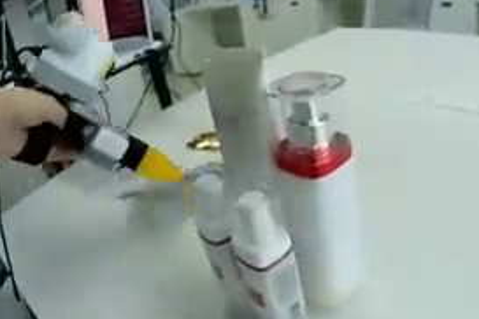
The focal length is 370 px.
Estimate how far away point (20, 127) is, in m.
0.265
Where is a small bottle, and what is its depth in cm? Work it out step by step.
Pixel: (260, 242)
Edges: (238, 272), (293, 260)
Apparent size = sqrt((293 - 238)^2 + (272 - 260)^2) = 56 px
Physical size ≈ 3.3 cm
Depth = focal length * physical size / apparent size = 370 * 3.3 / 56 = 21.8 cm
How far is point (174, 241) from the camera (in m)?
0.364
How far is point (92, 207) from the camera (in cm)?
44.5
